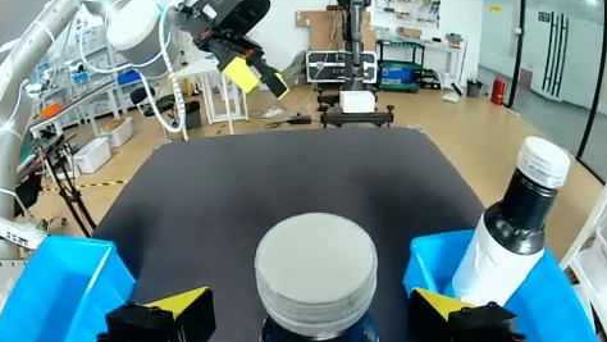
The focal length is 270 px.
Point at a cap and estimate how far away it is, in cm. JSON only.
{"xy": [316, 260], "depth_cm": 8.2}
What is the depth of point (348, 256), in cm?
8.3
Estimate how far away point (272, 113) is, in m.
2.832
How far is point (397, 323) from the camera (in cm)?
25.7
